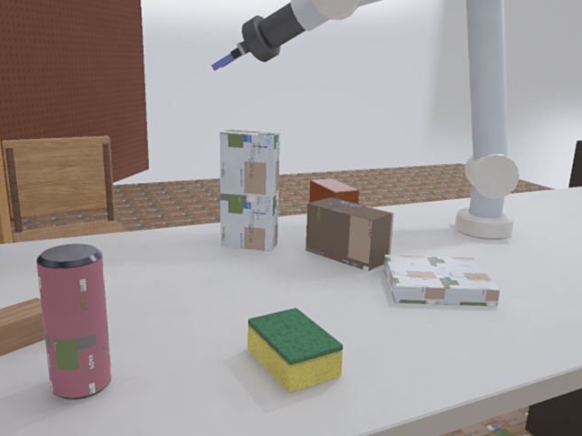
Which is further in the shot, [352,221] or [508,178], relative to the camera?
[508,178]

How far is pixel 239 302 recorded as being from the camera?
697mm

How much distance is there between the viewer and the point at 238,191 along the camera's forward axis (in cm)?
86.5

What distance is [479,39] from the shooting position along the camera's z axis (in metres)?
0.902

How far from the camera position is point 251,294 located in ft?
2.366

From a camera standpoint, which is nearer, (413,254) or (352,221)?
(352,221)

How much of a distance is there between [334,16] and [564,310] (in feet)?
1.806

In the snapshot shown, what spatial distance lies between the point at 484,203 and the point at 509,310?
0.327 meters

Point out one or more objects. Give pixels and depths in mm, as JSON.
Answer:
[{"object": "block", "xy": [10, 327], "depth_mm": 565}]

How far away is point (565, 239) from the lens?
982 millimetres

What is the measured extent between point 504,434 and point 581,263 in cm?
121.2

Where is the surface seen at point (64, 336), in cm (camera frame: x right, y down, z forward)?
(-19.5, 10.3, 47.4)

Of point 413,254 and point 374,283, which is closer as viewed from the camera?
point 374,283

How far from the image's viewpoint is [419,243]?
940mm

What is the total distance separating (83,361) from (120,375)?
0.060 m

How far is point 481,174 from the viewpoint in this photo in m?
0.947

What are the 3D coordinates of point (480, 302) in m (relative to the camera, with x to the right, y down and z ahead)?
(0.250, 0.112, 0.701)

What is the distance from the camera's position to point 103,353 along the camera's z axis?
50.0 centimetres
